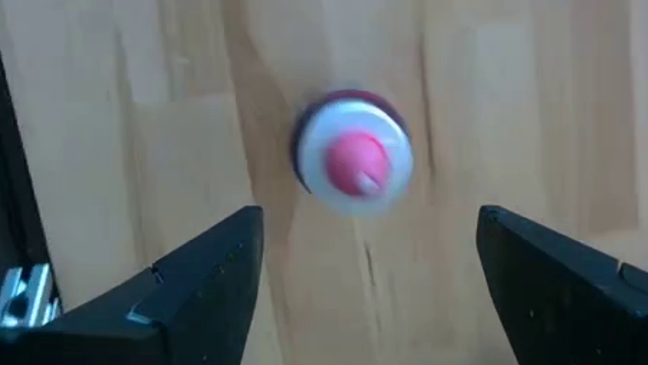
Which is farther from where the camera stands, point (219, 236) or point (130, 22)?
point (130, 22)

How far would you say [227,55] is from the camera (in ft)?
0.652

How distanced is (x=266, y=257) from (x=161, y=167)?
6.2 centimetres

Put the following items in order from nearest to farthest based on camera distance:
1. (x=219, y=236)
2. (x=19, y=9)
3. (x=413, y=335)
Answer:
(x=219, y=236) < (x=19, y=9) < (x=413, y=335)

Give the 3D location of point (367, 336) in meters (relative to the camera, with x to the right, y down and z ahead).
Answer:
(0.021, 0.073, 0.227)

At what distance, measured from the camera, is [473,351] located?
230mm

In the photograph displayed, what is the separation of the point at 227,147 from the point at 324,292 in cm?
8.0

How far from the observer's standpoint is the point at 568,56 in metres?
0.200

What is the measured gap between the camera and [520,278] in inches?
3.44

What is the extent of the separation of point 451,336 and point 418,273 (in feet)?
0.120

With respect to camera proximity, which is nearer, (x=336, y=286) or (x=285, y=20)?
(x=285, y=20)

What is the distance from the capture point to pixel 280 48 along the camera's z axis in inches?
7.81

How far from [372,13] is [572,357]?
0.520 ft

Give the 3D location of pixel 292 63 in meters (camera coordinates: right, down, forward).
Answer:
(-0.014, -0.051, 0.200)

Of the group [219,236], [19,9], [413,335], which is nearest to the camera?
[219,236]

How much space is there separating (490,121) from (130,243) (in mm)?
171

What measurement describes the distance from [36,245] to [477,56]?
213 millimetres

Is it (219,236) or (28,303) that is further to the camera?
(28,303)

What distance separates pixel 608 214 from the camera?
216 mm

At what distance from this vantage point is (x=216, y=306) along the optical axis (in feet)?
0.255

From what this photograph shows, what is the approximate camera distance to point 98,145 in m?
0.206

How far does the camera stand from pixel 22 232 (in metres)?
0.212

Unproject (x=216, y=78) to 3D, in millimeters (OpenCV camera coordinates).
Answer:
(-46, -45, 201)
